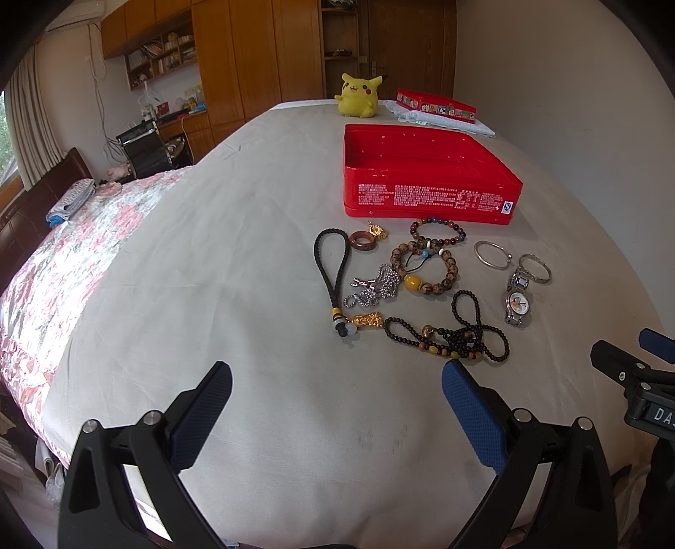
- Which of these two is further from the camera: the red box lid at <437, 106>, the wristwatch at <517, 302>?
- The red box lid, it's more distant.
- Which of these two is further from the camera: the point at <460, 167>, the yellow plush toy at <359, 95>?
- The yellow plush toy at <359, 95>, it's more distant.
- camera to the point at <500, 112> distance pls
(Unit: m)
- I'd say 1.281 m.
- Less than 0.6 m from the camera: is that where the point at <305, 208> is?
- yep
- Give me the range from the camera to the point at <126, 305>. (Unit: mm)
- Maybe 236 mm.
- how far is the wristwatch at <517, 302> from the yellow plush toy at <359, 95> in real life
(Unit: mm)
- Approximately 753 mm.
